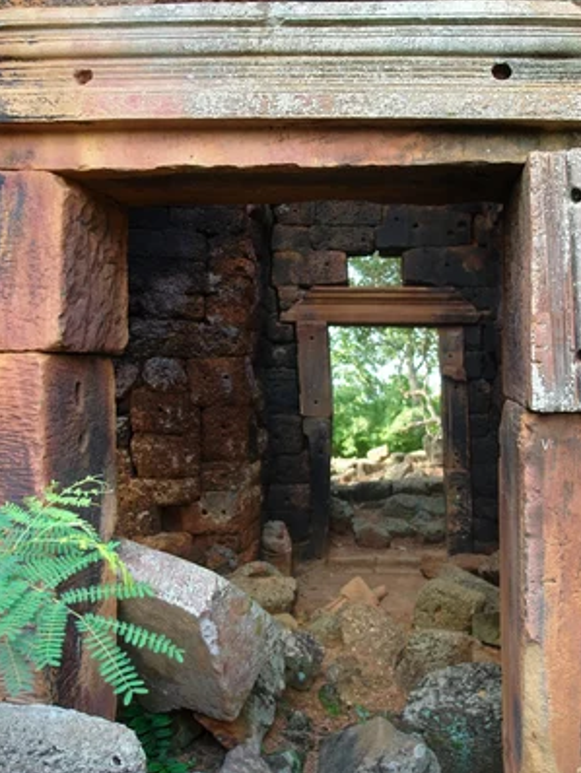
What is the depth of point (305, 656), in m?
3.67
